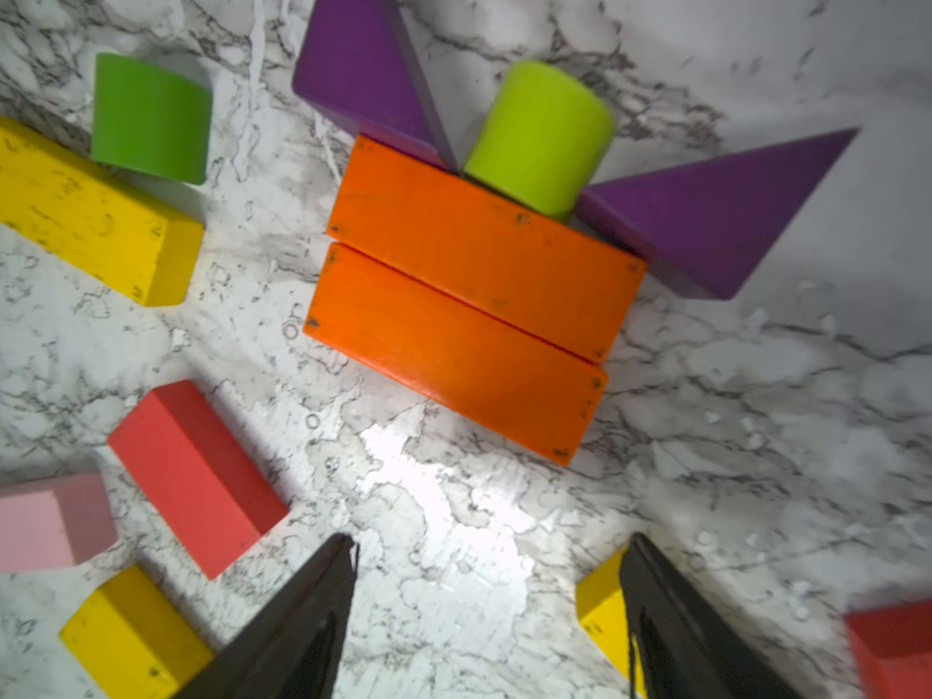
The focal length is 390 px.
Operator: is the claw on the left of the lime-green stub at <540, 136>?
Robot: Yes.
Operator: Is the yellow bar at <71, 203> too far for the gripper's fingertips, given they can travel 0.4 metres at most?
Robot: No.
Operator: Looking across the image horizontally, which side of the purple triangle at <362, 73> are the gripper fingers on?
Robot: Right.
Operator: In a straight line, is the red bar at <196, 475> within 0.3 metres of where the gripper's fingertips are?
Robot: Yes.
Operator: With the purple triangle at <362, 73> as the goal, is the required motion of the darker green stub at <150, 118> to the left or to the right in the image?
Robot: Right.
